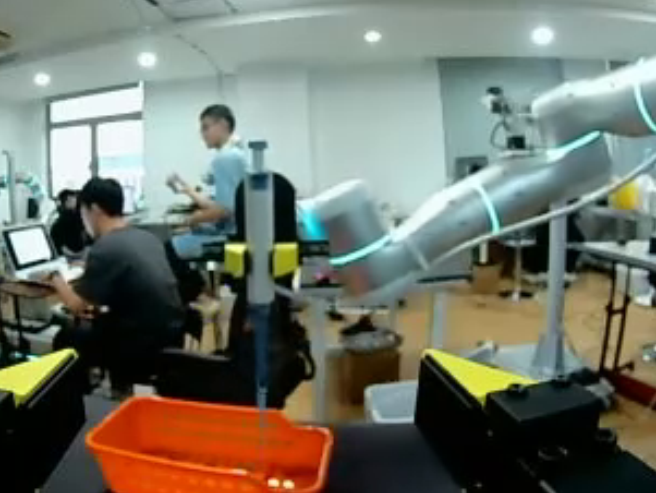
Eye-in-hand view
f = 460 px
Q: I'd like the distance from the camera to the spot at pixel (92,73). Round it.
A: 4.4m
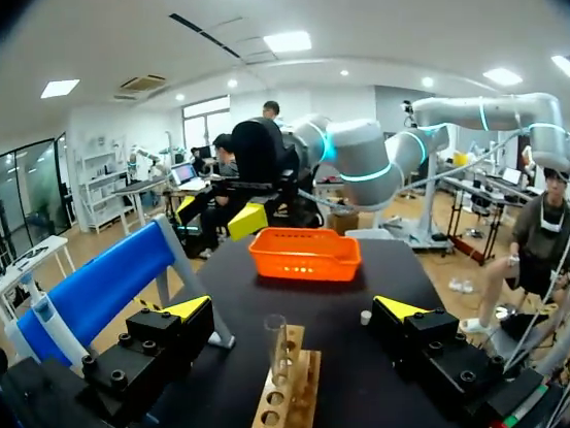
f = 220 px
Q: I'd like the distance from the camera to the spot at pixel (254,146). Round it.
A: 0.3m
